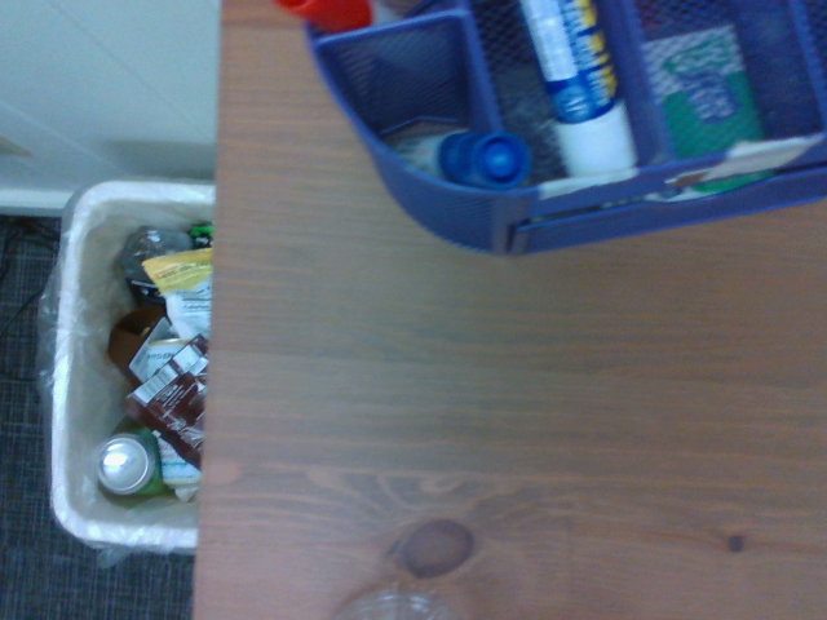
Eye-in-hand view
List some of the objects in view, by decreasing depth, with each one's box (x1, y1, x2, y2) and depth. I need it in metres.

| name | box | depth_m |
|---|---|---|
| brown snack wrapper | [125, 336, 208, 469] | 0.724 |
| white trash bin | [39, 182, 215, 553] | 0.701 |
| blue mesh desk organizer | [308, 0, 827, 254] | 0.286 |
| glue stick | [521, 0, 636, 176] | 0.228 |

